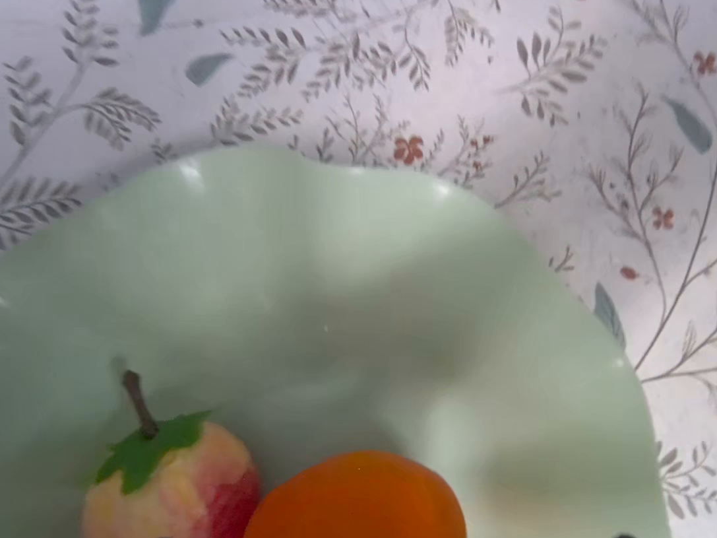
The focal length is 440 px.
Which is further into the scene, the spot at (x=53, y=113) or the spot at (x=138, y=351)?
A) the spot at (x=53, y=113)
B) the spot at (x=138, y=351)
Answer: A
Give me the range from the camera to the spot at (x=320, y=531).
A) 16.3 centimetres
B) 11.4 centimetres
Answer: B
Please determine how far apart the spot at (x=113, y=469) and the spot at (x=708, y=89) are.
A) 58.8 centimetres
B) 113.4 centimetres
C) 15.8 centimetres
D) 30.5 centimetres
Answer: D
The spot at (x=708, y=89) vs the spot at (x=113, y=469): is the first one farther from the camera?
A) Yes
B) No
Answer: A
